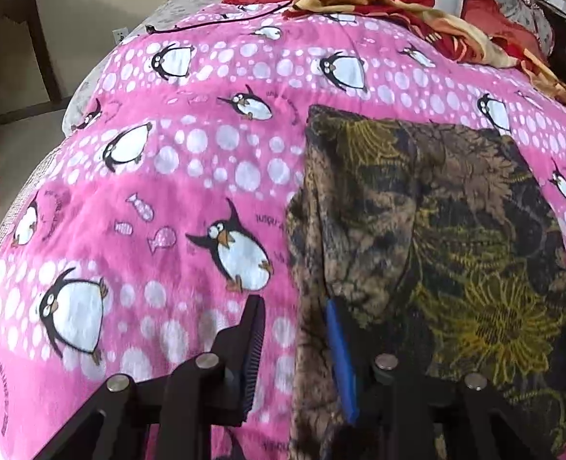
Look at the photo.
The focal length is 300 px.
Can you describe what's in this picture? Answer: A gripper's black jaws reach over a bed with pink cartoon-print bedding, where a dark floral cloth is laid out and more colourful fabric is bunched at the far end.
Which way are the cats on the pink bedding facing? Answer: They're penguins, not cats.
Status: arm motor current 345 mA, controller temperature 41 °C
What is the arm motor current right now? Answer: The arm motor current is 345 mA.
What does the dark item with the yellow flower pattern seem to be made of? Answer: It seems to be made of soft woven fabric.
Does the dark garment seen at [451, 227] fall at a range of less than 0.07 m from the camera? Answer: nope
